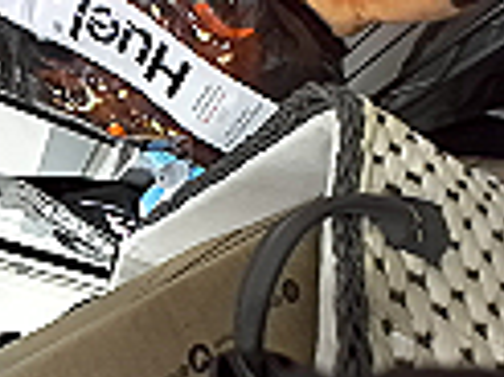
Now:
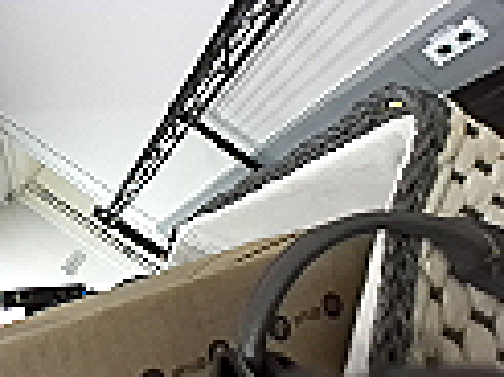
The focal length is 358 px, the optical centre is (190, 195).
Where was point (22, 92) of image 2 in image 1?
out of view
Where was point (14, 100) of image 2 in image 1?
out of view
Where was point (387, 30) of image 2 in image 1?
out of view
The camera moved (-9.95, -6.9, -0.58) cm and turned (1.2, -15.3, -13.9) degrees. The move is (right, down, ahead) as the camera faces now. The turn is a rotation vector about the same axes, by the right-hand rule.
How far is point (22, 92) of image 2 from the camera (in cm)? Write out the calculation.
In image 1: out of view, so can't triangulate
Estimated depth ≈ 125.0 cm
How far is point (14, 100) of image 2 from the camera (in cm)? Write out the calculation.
In image 1: out of view, so can't triangulate
Estimated depth ≈ 132.6 cm
